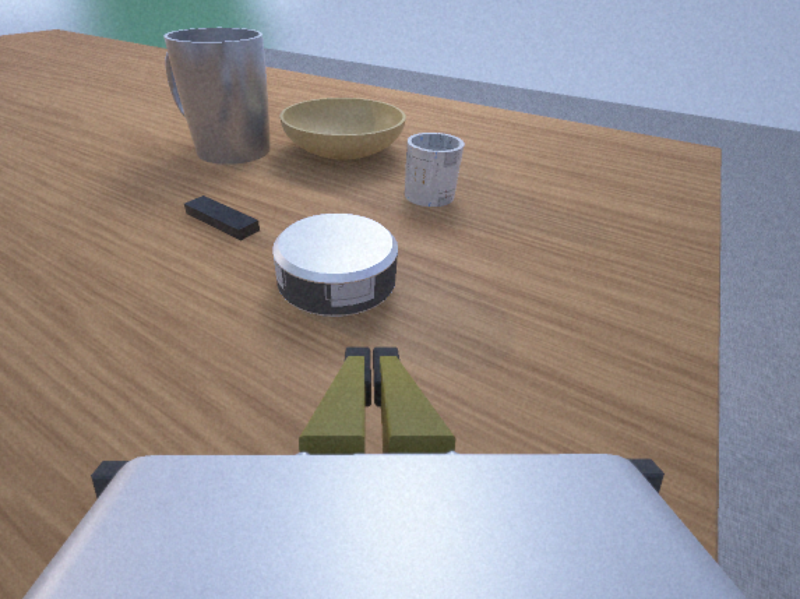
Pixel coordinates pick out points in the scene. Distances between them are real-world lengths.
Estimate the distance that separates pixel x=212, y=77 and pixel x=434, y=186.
0.24 m
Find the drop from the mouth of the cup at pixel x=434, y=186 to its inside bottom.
0.05 m
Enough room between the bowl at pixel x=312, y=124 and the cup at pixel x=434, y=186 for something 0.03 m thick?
yes
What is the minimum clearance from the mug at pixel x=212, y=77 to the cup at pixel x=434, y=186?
0.17 m
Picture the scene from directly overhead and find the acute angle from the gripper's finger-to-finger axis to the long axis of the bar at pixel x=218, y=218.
37 deg
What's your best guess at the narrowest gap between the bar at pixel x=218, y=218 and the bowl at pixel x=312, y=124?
0.12 m
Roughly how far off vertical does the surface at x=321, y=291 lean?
0 deg
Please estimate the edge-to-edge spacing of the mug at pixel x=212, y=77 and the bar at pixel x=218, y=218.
0.10 m
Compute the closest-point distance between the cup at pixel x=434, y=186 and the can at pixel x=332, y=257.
0.10 m
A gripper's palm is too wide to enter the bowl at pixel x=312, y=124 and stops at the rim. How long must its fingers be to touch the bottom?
0.04 m
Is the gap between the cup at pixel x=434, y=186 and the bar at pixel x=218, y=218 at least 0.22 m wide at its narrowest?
no
